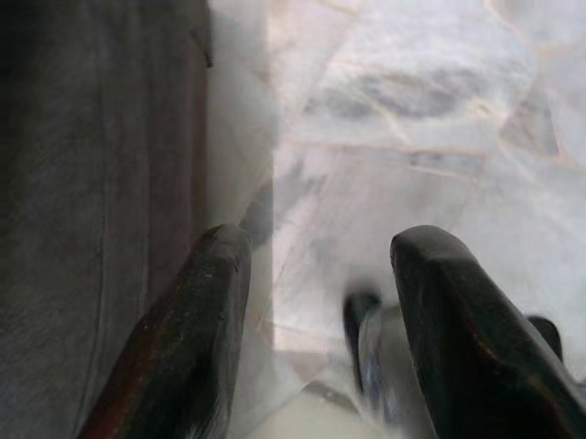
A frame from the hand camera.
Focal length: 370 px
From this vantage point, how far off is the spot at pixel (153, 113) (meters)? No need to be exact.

0.34m, roughly.

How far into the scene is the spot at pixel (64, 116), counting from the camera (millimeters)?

Approximately 273mm.

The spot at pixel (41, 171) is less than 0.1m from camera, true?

no

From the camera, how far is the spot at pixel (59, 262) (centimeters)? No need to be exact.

It's 28cm away.

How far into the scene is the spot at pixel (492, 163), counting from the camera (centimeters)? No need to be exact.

Depth: 64cm.

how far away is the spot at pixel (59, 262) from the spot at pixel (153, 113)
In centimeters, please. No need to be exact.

Straight line: 15cm.

